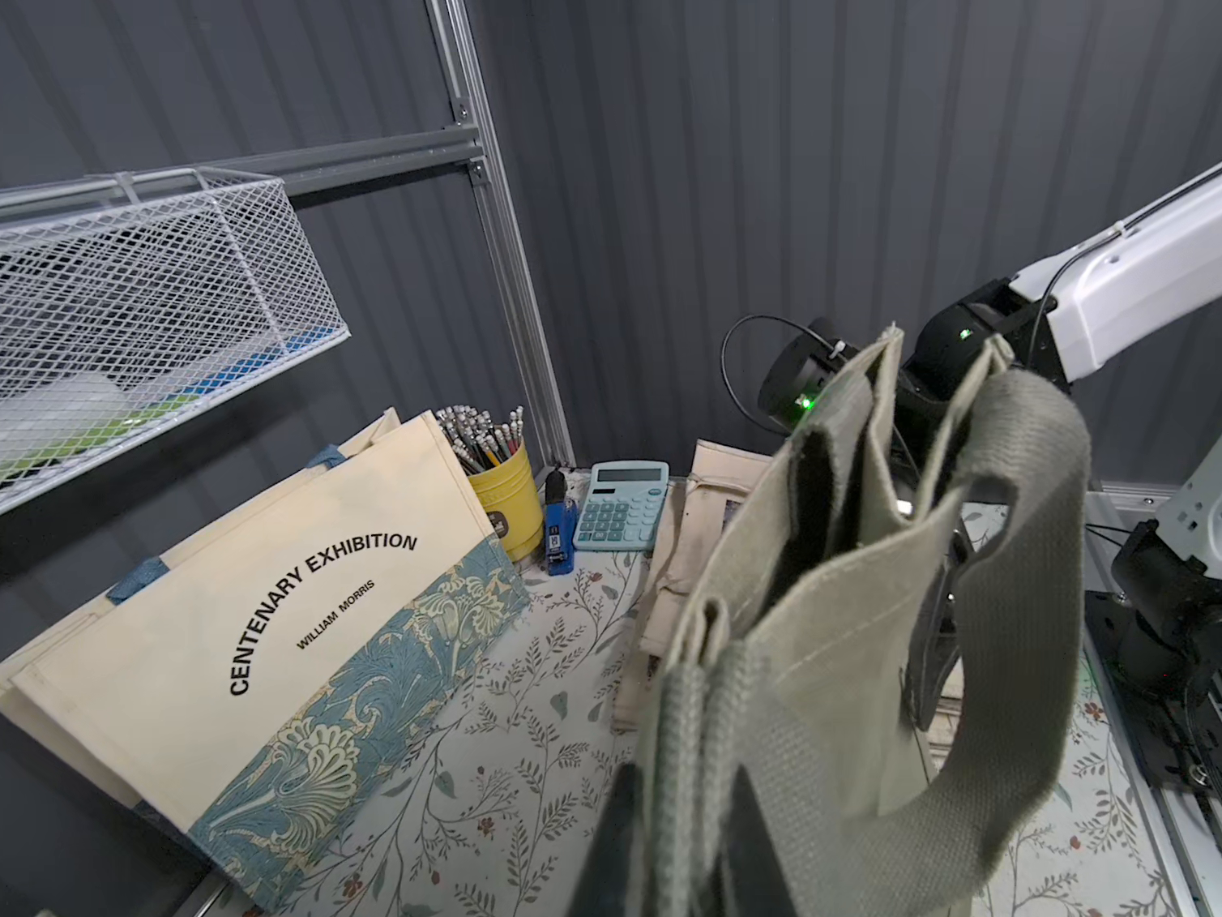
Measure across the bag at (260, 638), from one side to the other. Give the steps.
True span ≈ 25.7 cm
Edge pixels: (192, 536), (366, 796)
Span in the image = sqrt((366 - 192)^2 + (796 - 536)^2) = 313 px
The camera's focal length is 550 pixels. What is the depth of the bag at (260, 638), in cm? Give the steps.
Depth = focal length * true span / span in the image = 550 * 25.7 / 313 = 45.2 cm
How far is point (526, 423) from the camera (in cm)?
88.5
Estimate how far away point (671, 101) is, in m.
0.636
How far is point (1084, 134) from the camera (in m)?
0.547
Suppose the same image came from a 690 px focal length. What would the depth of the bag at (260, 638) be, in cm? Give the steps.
Depth = focal length * true span / span in the image = 690 * 25.7 / 313 = 56.7 cm
